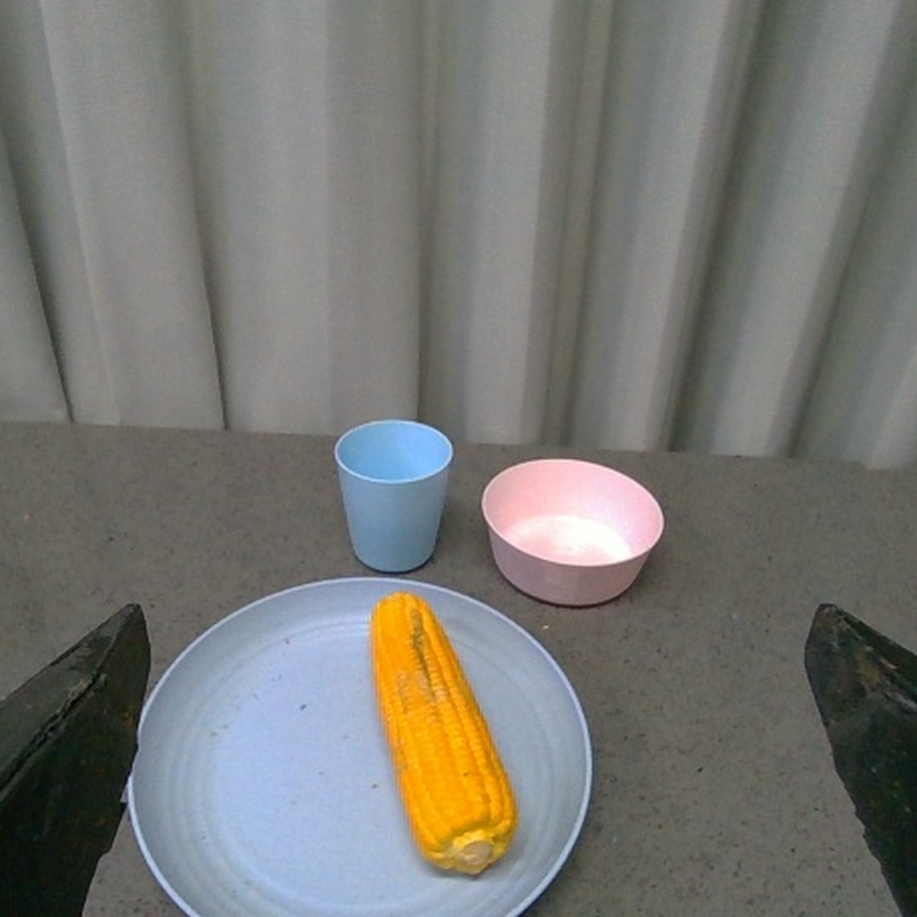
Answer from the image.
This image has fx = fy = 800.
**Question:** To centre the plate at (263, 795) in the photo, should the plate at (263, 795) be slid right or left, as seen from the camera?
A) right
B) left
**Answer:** A) right

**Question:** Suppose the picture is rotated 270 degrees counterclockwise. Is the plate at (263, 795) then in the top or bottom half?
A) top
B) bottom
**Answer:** A) top

